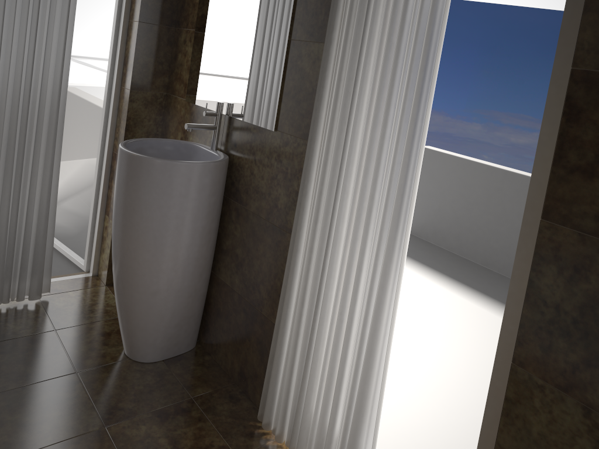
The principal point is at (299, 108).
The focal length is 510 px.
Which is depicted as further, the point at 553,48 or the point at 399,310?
the point at 553,48

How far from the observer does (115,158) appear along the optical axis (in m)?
2.73

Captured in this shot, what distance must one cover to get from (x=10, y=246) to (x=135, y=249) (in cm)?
79

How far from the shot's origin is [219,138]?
2303 millimetres

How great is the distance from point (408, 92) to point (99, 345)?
1762 millimetres

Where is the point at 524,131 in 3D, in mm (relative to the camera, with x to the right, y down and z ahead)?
(6536, 668, 14692)

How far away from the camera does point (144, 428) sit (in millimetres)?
1769

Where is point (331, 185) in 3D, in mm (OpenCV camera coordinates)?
(105, 254, 1658)

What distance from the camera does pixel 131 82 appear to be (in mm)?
2631

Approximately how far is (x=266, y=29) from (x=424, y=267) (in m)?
2.55

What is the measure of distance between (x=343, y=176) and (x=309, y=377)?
68cm

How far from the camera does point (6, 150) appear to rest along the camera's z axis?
2.28m

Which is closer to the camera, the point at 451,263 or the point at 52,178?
the point at 52,178

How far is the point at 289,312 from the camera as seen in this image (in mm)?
1784

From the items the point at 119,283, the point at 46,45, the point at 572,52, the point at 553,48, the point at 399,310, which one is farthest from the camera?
the point at 553,48

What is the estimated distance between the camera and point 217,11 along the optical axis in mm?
2370

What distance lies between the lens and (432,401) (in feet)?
7.25

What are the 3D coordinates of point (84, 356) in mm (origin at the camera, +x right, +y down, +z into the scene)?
(-897, 1036, 2110)

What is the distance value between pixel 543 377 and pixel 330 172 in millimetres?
794

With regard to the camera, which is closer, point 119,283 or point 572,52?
point 572,52

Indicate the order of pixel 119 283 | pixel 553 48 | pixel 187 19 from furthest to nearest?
pixel 553 48, pixel 187 19, pixel 119 283

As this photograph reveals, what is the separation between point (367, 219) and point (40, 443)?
50.9 inches

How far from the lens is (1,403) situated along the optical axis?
1782mm
